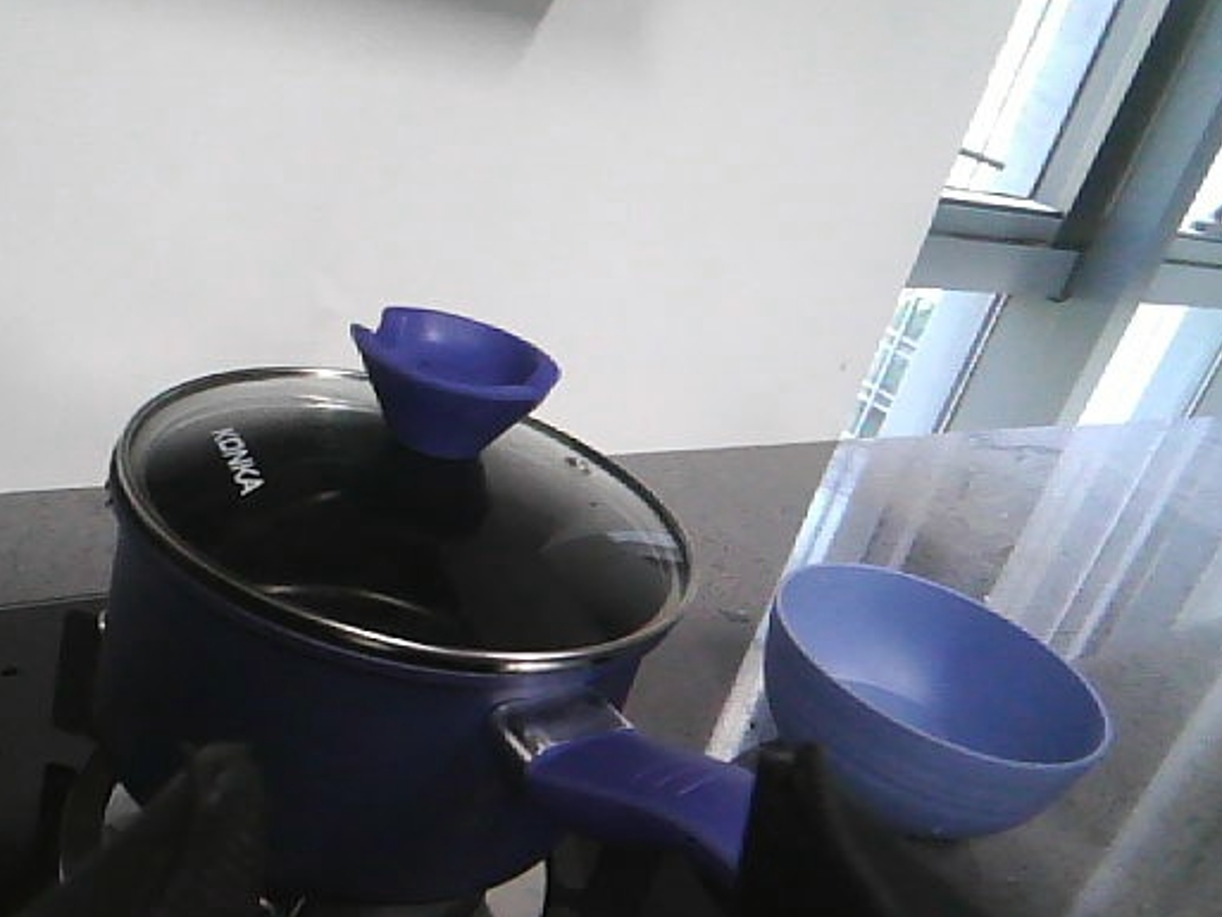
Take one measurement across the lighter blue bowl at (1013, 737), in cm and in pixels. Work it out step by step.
Physical size ≈ 13.9 cm
Edges: (776, 602), (1057, 798)
Size in the image = sqrt((1057 - 776)^2 + (798 - 602)^2) = 343 px
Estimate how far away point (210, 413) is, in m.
0.346
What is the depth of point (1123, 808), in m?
0.580
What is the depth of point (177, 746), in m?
0.306
